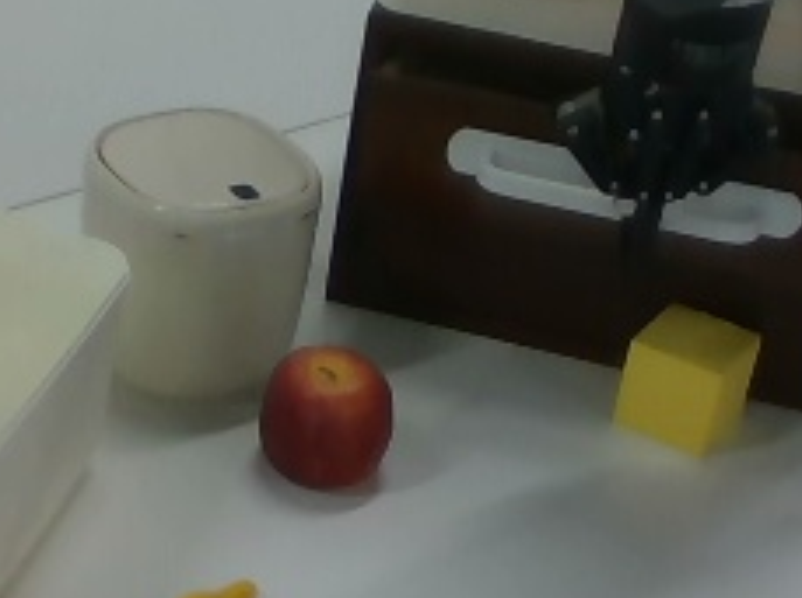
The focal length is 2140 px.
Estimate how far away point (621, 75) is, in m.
1.126
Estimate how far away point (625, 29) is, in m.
1.112
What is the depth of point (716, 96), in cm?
113.6
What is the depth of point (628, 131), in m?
1.149
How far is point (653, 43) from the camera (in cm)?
109.5
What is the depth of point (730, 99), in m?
1.138
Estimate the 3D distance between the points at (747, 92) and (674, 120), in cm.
4.1
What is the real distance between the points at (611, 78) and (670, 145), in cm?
5.7
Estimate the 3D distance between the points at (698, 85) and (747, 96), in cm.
5.3
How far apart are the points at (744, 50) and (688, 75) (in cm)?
3.1
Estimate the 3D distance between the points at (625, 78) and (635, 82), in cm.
0.6
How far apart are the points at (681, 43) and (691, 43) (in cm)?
0.5
